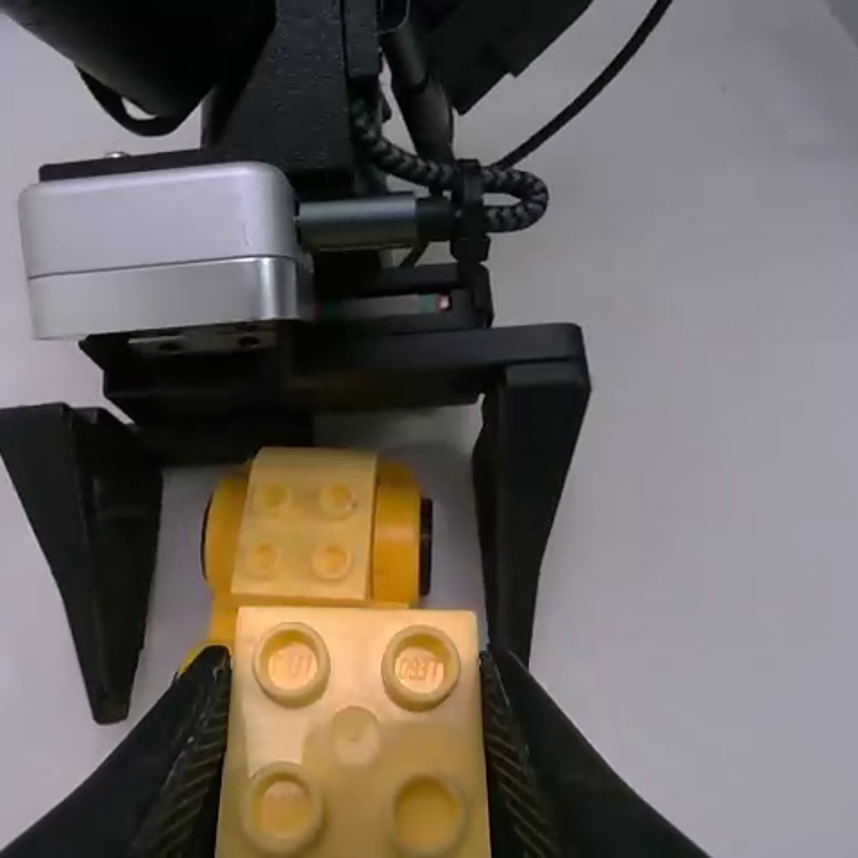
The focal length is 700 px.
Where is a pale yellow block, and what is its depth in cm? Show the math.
Pixel: (306, 519)
Endpoints: (242, 520), (371, 528)
Size in pixels = √((371 − 242)² + (528 − 520)²) = 129 px
Real size ≈ 3.2 cm
Distance from the camera = focal length × real size ÷ size in pixels = 700 × 3.2 ÷ 129 = 17.4 cm
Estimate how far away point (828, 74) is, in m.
0.31
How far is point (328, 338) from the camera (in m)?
0.16
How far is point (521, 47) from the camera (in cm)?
18.9
